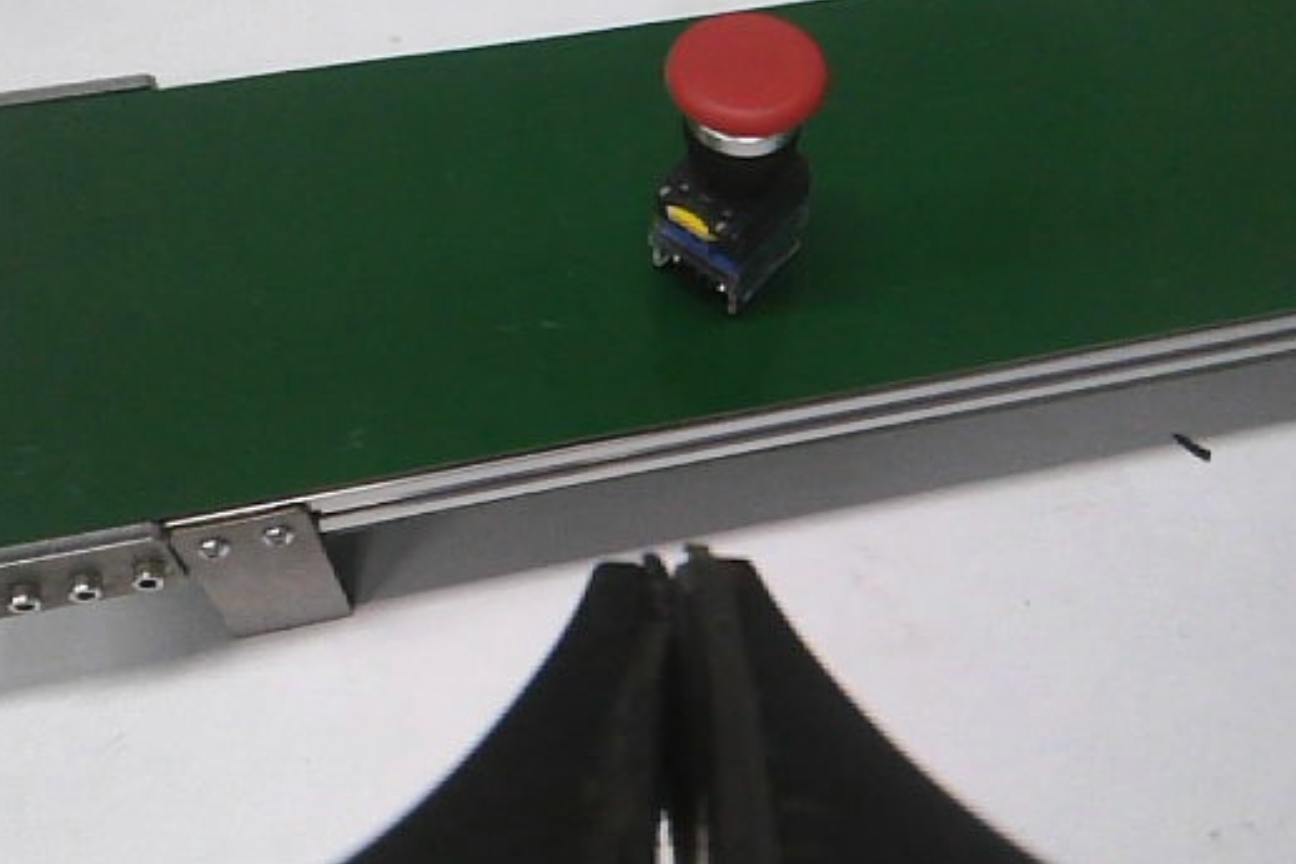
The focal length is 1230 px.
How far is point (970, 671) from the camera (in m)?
0.357
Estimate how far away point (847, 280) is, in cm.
34.6
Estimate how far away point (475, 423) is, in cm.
31.7
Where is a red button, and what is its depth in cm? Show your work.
Pixel: (749, 74)
Endpoints: (666, 75), (827, 75)
Apparent size = 827 - 666 = 161 px
Real size: about 3.7 cm
Depth = focal length * real size / apparent size = 1230 * 3.7 / 161 = 28.3 cm
